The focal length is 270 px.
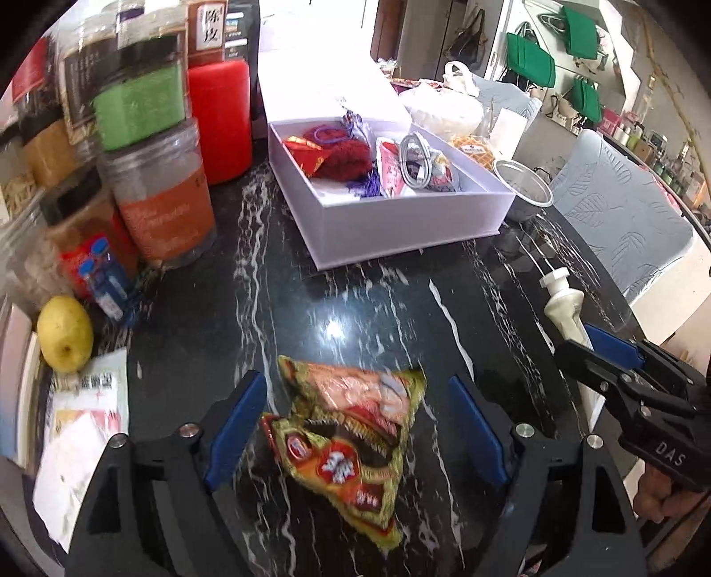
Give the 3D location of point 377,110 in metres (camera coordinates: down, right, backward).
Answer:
(-0.284, 0.034, -0.335)

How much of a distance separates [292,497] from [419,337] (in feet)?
0.43

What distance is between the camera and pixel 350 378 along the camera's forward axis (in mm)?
128

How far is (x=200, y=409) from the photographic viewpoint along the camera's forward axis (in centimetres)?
13.5

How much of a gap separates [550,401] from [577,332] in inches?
3.16

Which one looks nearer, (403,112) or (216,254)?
(216,254)

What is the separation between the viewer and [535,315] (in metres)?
0.21

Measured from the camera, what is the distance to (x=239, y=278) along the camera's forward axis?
199 millimetres

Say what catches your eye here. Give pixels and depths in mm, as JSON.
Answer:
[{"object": "snack packet", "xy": [347, 440], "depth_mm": 106}]

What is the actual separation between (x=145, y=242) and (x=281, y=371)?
0.15 m

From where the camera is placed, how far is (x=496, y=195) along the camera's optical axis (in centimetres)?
23.1

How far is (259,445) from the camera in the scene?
130 mm

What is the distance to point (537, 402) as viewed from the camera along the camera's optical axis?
0.16 metres

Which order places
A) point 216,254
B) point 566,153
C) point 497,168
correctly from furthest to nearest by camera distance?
point 566,153
point 497,168
point 216,254

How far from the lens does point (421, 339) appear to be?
186 millimetres

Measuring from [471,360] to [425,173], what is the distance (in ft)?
0.72

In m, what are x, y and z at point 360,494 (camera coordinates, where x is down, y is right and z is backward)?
(0.080, 0.003, -0.091)

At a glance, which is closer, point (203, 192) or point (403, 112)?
point (203, 192)
